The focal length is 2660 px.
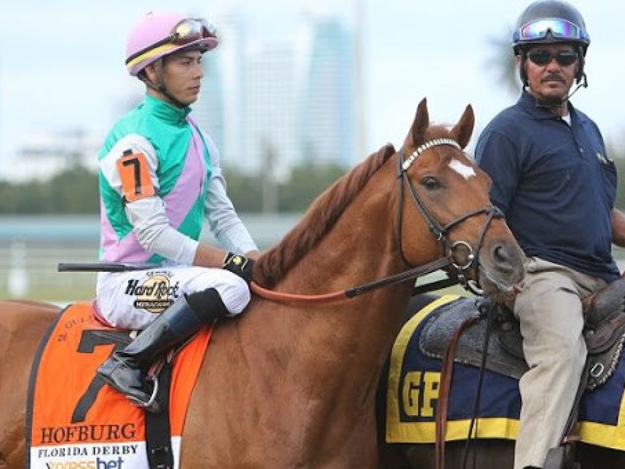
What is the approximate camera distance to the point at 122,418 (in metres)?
13.0

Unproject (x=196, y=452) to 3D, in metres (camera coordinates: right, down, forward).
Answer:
(-0.55, 1.04, 12.72)

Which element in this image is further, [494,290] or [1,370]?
[1,370]

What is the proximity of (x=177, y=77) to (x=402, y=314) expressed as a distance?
182 cm

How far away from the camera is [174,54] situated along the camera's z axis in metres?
13.7

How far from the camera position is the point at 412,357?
13.8 metres

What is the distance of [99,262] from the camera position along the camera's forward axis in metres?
13.5

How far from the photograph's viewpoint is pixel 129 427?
13.0 m

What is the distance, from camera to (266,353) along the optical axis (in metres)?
13.0

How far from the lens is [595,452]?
42.1 ft

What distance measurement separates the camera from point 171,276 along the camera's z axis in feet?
43.6

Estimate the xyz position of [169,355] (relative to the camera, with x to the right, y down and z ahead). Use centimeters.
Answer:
(-71, 60, 1313)

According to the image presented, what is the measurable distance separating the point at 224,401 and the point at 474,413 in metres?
1.28

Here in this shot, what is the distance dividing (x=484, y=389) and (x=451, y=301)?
4.52 feet

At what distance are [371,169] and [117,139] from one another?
144 centimetres

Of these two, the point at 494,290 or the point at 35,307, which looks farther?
the point at 35,307

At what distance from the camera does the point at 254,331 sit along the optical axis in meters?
13.1

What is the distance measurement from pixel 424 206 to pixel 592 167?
1.47 metres

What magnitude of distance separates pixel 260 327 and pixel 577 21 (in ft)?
7.32

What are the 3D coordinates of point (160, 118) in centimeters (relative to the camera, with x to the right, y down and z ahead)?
(-78, -59, 1366)
